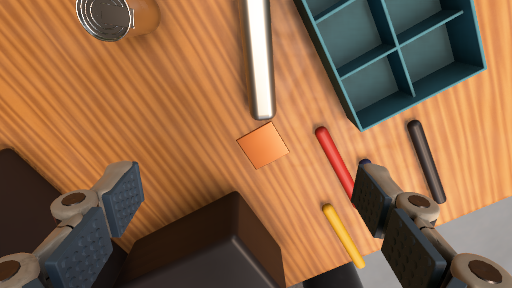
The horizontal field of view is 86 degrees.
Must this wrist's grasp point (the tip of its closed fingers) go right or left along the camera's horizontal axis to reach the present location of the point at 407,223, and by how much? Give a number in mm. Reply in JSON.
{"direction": "right", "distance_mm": 57}

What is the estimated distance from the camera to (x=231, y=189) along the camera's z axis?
0.370 meters

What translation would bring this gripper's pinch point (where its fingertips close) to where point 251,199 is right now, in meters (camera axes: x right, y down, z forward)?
(-0.003, 0.058, 0.240)

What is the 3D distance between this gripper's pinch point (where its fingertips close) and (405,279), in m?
0.076

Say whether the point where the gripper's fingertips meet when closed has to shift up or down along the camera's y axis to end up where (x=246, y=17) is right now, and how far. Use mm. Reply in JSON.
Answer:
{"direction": "up", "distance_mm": 135}

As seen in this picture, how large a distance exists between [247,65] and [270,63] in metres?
0.023

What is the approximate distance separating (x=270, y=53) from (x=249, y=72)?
0.091 feet

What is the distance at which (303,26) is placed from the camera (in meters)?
0.285

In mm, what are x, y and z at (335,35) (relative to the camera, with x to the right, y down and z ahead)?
(83, -113, 287)

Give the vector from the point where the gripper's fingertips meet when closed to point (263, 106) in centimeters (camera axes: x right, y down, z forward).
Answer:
(1.1, -5.8, 15.1)

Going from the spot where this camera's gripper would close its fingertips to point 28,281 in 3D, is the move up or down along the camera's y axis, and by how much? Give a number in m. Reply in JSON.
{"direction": "down", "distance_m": 0.018}

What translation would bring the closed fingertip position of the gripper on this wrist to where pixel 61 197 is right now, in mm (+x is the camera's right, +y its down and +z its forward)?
(-70, 2, -36)

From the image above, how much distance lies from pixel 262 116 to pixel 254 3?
10.9 centimetres

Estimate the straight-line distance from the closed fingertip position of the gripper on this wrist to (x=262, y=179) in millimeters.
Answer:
228

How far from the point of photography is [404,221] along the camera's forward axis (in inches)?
3.85

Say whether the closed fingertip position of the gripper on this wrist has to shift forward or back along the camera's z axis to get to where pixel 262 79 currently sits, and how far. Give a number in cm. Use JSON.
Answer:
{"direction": "forward", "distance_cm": 13.9}

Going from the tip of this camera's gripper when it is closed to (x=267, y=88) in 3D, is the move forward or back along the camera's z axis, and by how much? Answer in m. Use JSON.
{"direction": "forward", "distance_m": 0.143}

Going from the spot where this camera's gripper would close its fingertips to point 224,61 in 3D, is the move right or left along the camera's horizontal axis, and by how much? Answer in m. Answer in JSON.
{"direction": "left", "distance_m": 0.031}

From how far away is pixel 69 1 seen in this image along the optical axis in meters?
0.269

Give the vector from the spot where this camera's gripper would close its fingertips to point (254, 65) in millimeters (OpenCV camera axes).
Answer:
(2, -96, 132)
